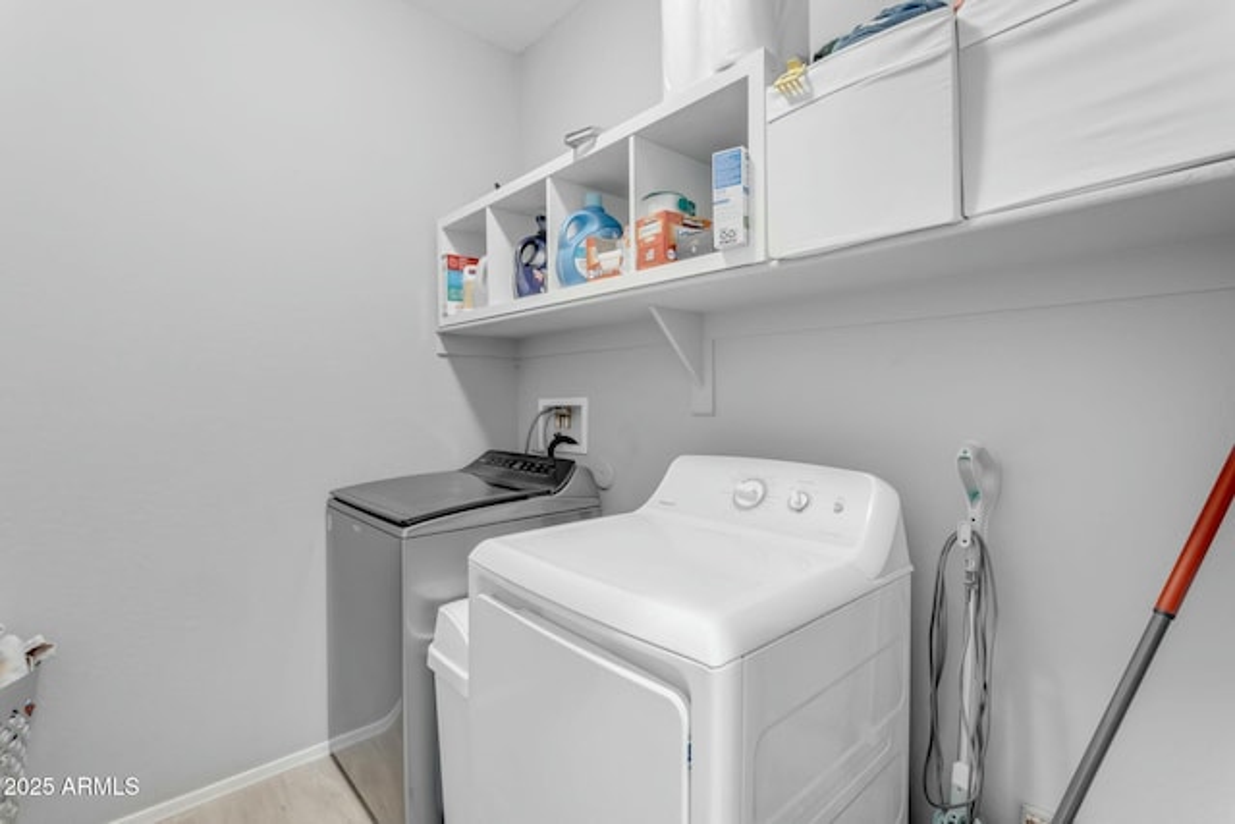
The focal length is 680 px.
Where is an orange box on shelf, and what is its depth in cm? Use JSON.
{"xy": [662, 236], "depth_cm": 130.6}
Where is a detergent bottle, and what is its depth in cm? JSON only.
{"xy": [579, 238], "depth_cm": 153.9}
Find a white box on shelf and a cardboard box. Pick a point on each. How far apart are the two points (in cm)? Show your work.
White box on shelf: pixel (867, 141), depth ≈ 98.3 cm
Cardboard box: pixel (732, 197), depth ≈ 113.5 cm
Gap across the image ≈ 17.2 cm
Depth gap = 113.5 − 98.3 = 15.2 cm
Straight-line distance = √(gap across the image² + depth gap²) = √(17.2² + 15.2²) = 23.0 cm
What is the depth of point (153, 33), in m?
1.577
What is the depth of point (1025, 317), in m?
1.127
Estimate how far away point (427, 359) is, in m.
2.040
